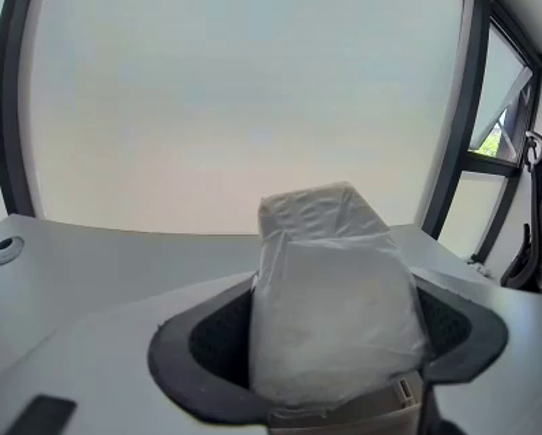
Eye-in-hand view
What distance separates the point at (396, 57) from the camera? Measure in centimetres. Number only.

46.9

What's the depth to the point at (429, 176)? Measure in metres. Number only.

0.723

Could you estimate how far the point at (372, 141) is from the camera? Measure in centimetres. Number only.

61.7

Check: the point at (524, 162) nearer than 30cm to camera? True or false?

false

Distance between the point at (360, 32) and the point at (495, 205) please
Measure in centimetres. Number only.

148.2

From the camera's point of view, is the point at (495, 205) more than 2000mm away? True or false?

false

